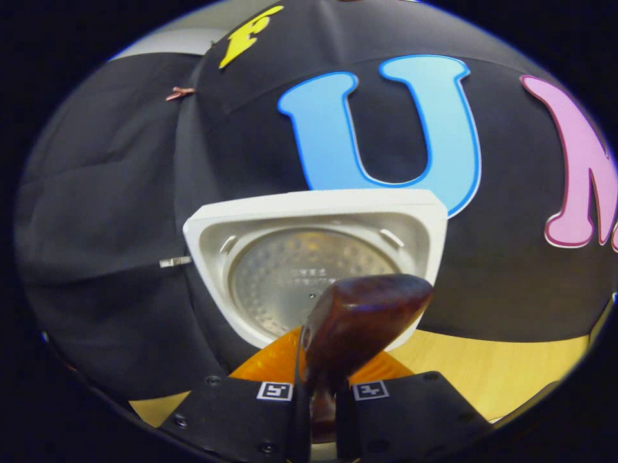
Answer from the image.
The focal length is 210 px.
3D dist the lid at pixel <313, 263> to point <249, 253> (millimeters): 57
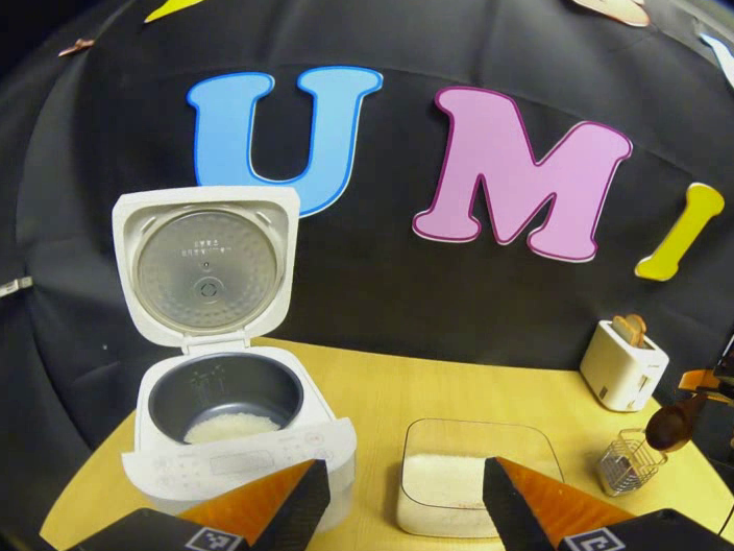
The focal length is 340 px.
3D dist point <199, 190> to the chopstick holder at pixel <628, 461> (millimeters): 731
